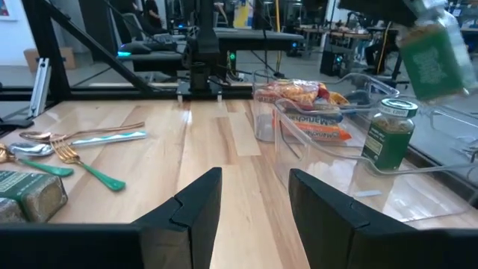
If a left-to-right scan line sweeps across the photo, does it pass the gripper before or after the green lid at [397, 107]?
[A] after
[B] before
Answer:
[B]
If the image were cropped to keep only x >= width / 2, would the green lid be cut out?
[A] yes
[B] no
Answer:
[B]
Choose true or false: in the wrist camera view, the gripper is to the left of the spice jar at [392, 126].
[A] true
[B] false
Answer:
[A]
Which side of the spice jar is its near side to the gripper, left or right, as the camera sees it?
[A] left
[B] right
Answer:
[A]
